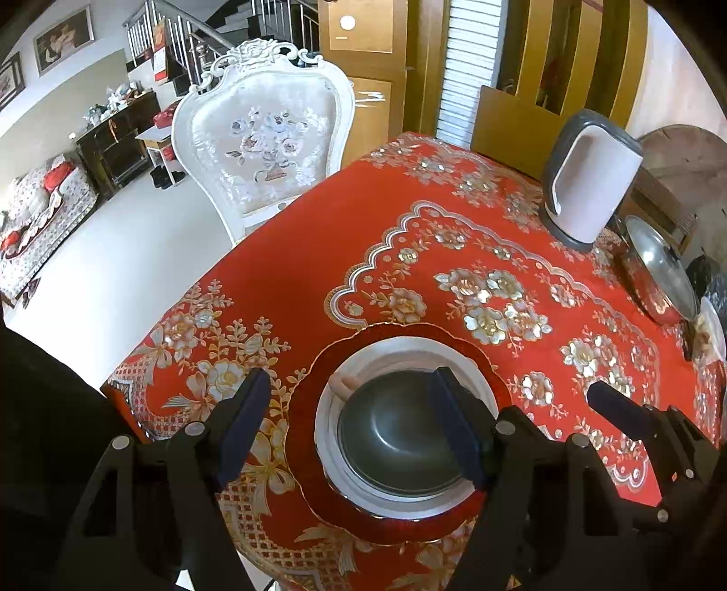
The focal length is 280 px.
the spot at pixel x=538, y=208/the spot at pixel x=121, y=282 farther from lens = spot at pixel x=121, y=282
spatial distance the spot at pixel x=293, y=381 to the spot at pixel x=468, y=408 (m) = 0.227
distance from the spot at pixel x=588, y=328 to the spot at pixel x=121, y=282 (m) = 2.123
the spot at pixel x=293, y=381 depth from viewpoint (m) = 0.283
